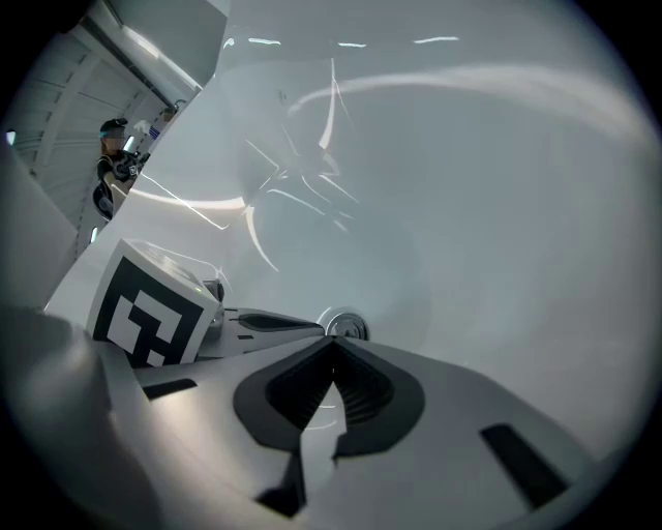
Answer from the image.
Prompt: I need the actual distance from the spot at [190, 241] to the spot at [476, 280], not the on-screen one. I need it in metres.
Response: 0.866

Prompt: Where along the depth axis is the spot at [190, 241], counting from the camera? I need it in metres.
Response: 0.537

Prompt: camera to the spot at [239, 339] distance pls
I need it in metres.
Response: 0.106

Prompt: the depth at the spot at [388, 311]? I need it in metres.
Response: 0.186

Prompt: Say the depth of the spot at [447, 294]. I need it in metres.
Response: 0.137

